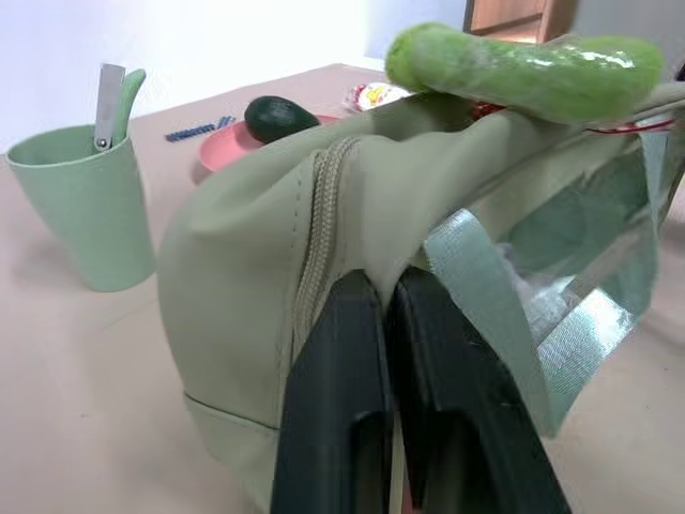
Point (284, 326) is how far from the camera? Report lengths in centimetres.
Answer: ~12.0 cm.
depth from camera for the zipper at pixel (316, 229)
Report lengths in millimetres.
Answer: ~110 mm.
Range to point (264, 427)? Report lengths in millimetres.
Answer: ~132 mm.
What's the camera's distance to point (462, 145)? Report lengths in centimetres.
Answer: ~11.4 cm.
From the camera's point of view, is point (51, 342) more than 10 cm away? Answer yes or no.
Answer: Yes.
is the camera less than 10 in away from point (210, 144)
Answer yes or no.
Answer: No.
